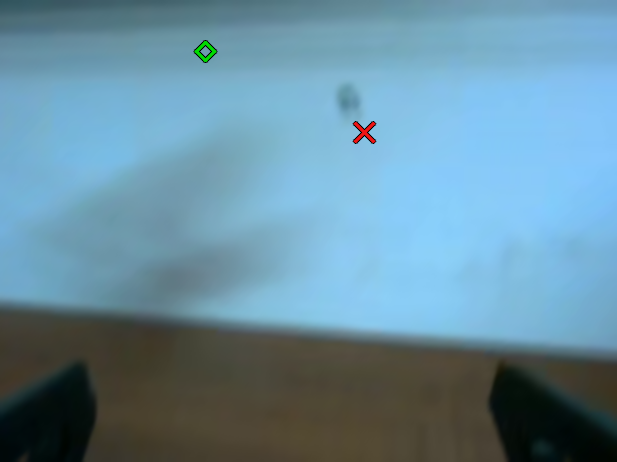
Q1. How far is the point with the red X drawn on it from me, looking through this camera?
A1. Approx. 31 centimeters

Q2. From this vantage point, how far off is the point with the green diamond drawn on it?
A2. Approx. 28 centimeters

